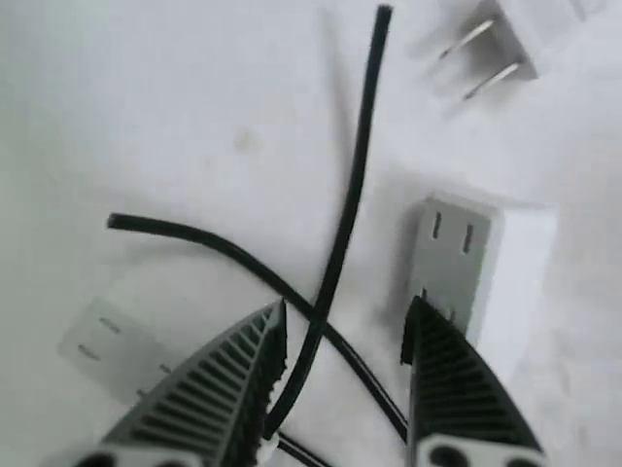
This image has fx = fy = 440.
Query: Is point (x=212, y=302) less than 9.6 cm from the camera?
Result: Nope
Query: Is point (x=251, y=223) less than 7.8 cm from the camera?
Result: Nope
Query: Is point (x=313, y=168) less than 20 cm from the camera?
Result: Yep
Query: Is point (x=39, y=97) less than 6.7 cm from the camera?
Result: Nope
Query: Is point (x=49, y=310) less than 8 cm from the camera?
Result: Nope
